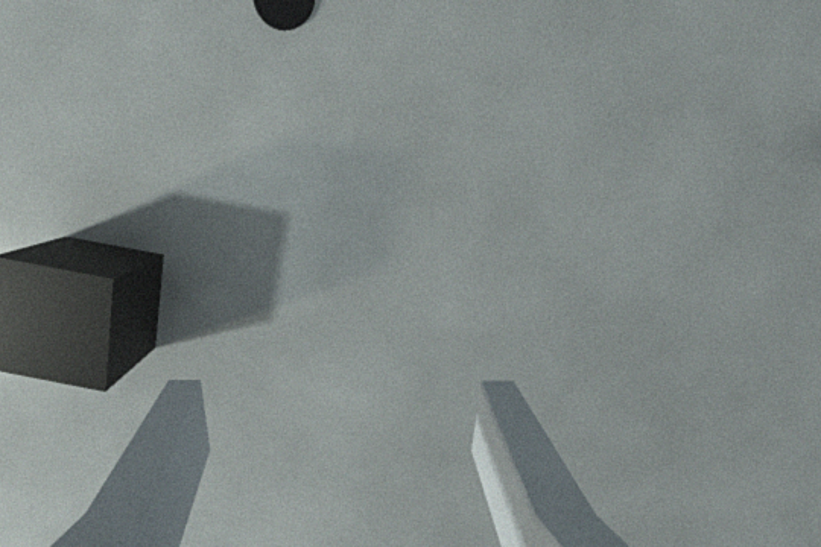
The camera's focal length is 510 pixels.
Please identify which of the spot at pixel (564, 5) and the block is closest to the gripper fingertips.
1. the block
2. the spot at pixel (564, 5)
1
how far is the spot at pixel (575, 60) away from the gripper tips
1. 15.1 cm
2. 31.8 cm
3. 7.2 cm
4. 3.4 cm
1
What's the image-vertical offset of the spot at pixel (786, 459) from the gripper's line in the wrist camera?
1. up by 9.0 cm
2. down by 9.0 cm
2
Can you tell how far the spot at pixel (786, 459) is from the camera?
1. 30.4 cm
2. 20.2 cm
2
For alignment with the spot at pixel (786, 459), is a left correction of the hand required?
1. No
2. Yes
1
